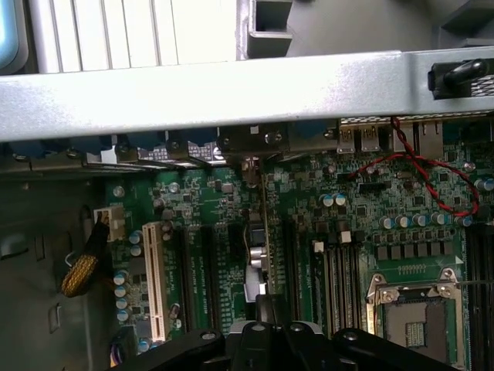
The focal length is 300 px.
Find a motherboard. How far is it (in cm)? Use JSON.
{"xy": [360, 251], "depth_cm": 23.5}
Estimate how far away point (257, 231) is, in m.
0.17
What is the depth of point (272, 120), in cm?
8.1
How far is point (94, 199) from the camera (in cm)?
22.6
